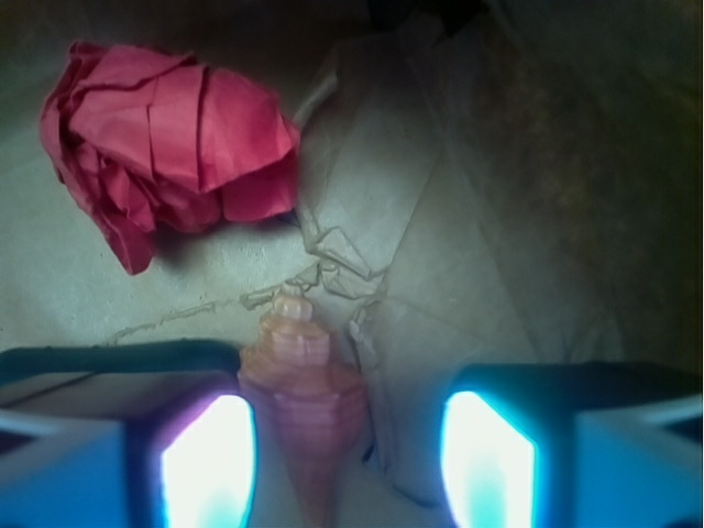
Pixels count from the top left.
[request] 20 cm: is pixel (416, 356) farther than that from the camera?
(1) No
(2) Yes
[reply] (1) No
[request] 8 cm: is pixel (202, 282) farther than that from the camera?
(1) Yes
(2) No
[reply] (1) Yes
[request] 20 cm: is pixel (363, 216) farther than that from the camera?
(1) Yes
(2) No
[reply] (2) No
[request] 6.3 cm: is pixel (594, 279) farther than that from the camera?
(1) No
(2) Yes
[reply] (2) Yes
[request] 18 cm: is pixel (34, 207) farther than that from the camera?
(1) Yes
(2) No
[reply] (2) No
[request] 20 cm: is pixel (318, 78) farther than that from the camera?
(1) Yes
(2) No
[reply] (2) No
